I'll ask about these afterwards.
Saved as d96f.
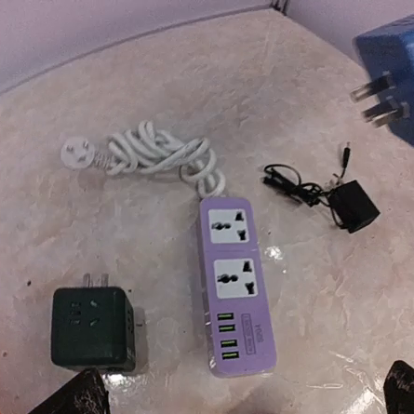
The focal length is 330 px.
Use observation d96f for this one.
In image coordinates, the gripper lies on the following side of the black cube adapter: left.
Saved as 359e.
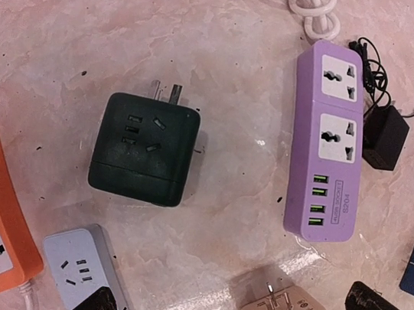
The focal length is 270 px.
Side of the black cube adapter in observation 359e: left.
